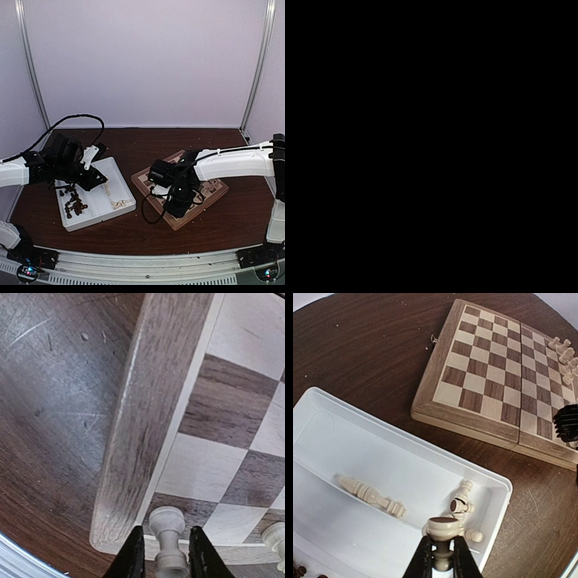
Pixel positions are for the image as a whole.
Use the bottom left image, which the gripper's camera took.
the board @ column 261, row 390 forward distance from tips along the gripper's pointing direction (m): 0.012
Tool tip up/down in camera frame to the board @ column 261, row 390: up
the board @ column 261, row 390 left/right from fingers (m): right 0.034
